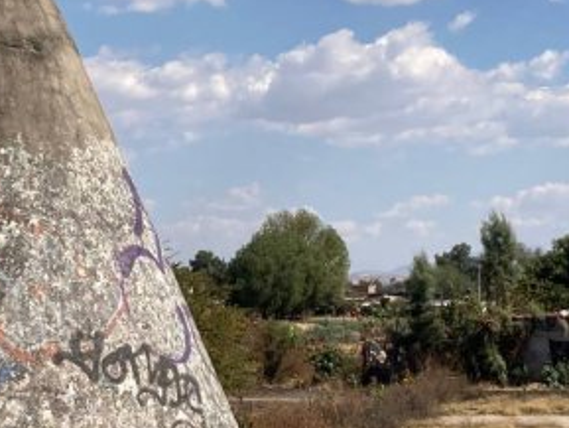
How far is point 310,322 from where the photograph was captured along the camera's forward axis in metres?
63.7

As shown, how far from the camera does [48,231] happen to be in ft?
21.6

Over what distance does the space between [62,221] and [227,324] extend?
24.7ft

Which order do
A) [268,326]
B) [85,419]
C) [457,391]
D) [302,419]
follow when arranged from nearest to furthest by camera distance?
[85,419] → [302,419] → [457,391] → [268,326]

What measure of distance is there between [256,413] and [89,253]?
870 cm

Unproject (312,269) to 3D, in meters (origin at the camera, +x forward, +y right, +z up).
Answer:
(69.58, 1.47, -2.95)

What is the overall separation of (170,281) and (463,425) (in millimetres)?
14190

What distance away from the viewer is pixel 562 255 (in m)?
60.2

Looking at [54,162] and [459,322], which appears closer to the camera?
[54,162]

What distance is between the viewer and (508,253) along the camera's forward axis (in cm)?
6989

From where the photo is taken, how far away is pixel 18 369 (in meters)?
6.21

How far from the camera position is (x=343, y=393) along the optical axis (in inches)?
903

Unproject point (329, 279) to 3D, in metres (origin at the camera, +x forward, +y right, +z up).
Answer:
(72.20, 2.51, -3.61)

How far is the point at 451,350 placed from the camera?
29376mm

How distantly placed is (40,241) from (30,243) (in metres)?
0.05

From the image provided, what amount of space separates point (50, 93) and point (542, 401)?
19117mm

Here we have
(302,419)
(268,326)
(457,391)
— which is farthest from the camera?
(268,326)

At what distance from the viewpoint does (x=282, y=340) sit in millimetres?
29819

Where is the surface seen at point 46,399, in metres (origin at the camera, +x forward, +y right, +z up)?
(6.17, -1.13, -0.88)

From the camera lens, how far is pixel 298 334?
107 ft

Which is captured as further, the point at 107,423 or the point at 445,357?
the point at 445,357

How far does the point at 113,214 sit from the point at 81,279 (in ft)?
1.64
